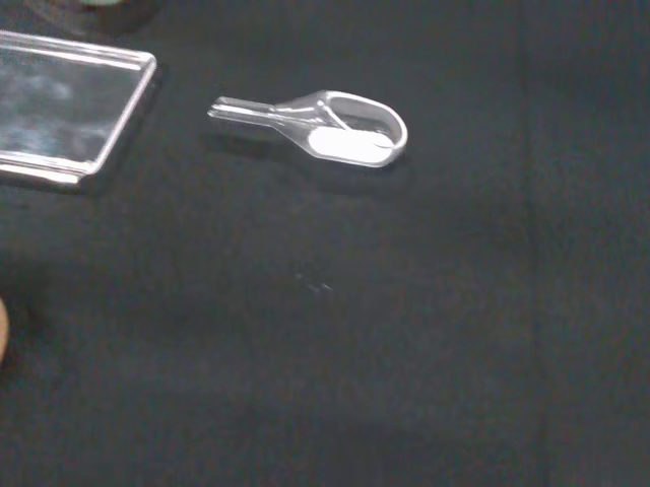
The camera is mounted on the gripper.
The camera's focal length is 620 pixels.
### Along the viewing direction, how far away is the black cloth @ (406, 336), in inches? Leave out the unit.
10.7

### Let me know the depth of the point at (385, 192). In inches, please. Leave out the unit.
12.6

